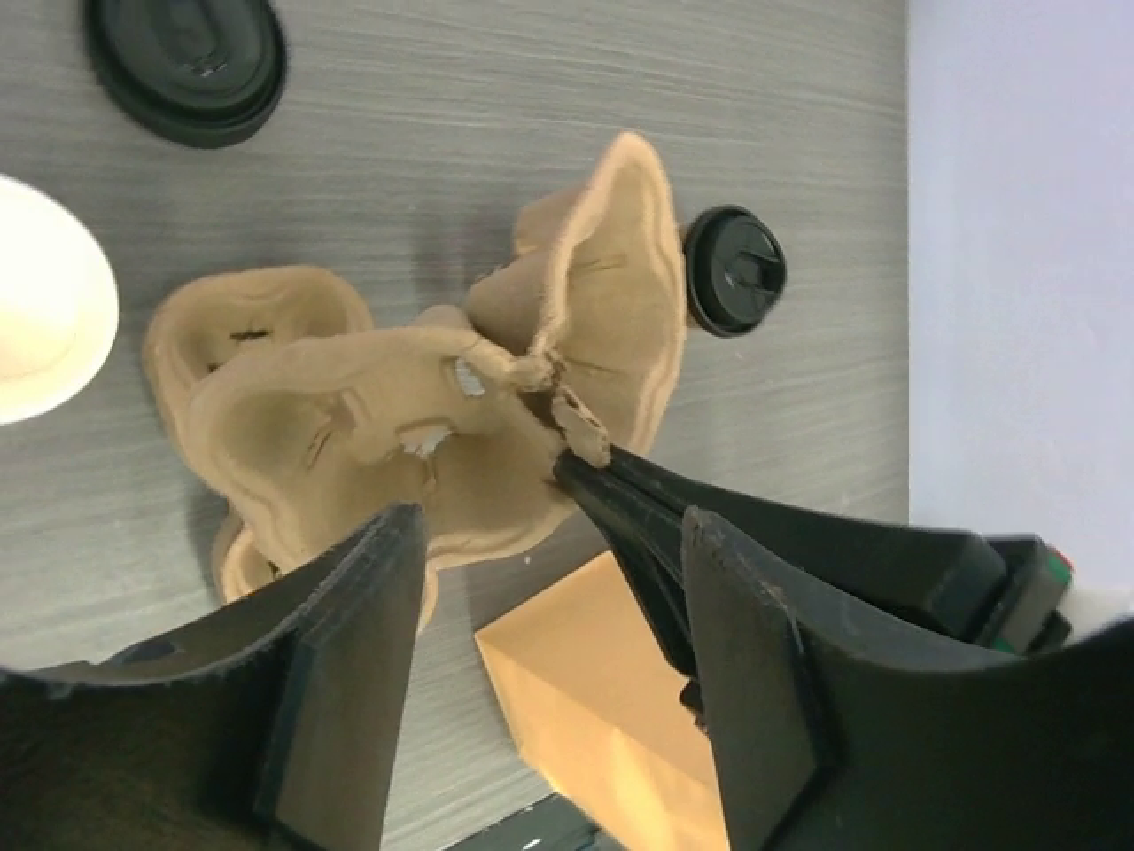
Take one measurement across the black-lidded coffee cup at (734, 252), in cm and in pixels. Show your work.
Actual span: about 8.9 cm
Edge pixels: (731, 205), (740, 336)
Span in the image = sqrt((740 - 731)^2 + (336 - 205)^2) = 131 px
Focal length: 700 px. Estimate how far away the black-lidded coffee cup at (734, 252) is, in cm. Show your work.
Distance from the camera = focal length * actual span / span in the image = 700 * 8.9 / 131 = 47.6 cm
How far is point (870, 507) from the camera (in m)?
0.764
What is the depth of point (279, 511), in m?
0.212
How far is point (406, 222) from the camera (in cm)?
43.7
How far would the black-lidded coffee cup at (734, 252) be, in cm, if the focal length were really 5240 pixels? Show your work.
Distance from the camera = focal length * actual span / span in the image = 5240 * 8.9 / 131 = 356.0 cm
